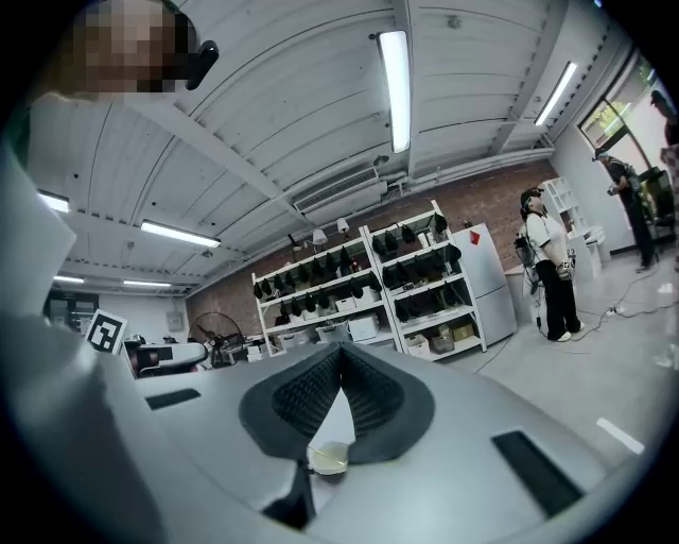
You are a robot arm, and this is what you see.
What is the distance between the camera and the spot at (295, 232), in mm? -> I'd estimate 3697 millimeters.
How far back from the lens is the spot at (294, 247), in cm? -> That's 286.9 centimeters.
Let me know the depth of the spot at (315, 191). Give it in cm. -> Approximately 264.0 centimeters.
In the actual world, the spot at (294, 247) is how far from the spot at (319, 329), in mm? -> They're about 1521 millimeters apart.
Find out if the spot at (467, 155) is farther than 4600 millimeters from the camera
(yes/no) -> no
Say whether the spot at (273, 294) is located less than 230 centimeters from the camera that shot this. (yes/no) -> no
